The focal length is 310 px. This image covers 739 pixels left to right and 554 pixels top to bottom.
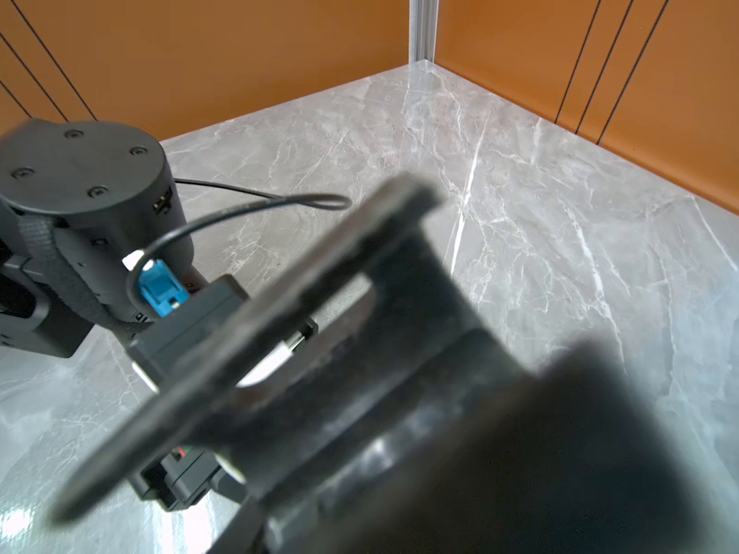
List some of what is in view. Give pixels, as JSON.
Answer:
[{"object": "black clip-shaped holder", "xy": [318, 311]}]

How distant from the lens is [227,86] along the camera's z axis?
548mm

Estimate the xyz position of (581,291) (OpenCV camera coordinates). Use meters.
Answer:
(0.190, 0.012, 0.280)

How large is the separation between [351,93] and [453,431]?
2.021ft

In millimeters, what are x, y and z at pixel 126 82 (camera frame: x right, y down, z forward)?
(-382, -285, 480)

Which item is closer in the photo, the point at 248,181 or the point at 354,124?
the point at 248,181

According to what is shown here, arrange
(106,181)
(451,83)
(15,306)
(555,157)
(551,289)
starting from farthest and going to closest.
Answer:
(451,83), (555,157), (551,289), (15,306), (106,181)

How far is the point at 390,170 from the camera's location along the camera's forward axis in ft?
1.352

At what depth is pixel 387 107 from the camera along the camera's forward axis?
524mm

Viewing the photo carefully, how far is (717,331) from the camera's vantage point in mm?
248

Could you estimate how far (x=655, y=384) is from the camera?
22.8 cm

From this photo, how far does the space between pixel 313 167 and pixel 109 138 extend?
0.311 metres

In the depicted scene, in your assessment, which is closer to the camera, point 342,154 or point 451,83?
point 342,154

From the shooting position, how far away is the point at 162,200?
0.131 meters

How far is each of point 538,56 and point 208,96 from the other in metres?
0.549

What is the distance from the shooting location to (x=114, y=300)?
14.3cm

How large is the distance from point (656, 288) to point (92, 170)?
397mm

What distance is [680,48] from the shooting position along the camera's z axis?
13.14 inches
